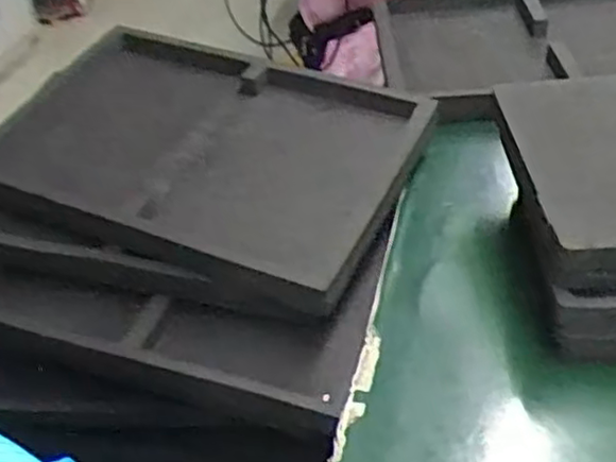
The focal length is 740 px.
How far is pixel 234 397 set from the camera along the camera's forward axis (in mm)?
693

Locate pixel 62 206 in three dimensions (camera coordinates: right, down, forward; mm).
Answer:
(-253, -25, 758)

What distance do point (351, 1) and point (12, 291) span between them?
86.0cm

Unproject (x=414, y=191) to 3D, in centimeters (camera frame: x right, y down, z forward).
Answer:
(11.1, -4.1, 77.2)

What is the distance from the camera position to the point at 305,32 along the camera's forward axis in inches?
59.87

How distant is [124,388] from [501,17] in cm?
76.2

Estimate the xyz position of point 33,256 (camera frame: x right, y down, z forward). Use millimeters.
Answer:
(-288, 27, 773)

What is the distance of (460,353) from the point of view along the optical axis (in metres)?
0.613

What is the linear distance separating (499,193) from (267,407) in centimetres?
33.0

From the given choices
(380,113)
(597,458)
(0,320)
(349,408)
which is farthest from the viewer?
(380,113)

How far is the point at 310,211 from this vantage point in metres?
0.727

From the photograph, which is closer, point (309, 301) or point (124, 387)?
point (309, 301)

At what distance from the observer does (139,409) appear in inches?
30.91

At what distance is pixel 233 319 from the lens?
2.398ft

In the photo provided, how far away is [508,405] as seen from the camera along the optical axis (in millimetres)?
568

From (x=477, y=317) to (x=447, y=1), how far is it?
0.642 m

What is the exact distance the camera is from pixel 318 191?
29.77 inches

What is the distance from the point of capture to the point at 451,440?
0.545 metres

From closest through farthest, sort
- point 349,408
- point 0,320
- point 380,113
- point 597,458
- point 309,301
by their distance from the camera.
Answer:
point 597,458
point 349,408
point 309,301
point 0,320
point 380,113

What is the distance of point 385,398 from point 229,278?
0.638ft

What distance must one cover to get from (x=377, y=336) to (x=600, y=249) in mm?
194

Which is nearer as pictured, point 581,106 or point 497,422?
point 497,422
